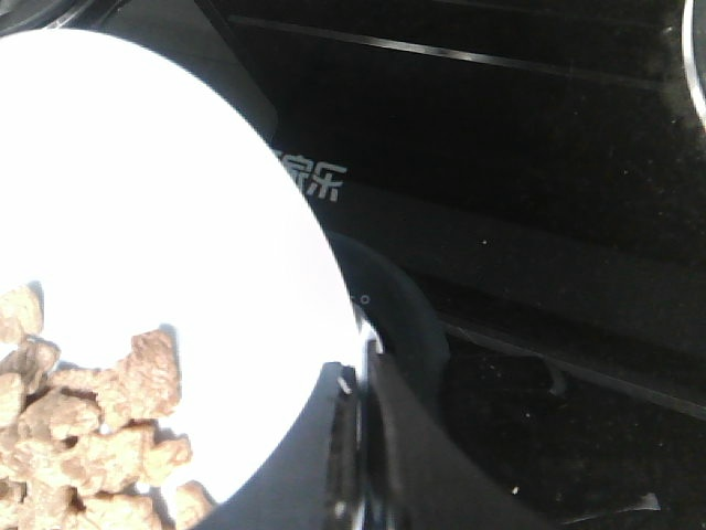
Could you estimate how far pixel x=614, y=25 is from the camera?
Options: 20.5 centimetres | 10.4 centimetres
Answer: 20.5 centimetres
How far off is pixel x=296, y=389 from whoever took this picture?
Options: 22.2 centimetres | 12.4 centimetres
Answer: 12.4 centimetres
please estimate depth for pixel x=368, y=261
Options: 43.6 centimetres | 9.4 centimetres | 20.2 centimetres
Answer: 20.2 centimetres
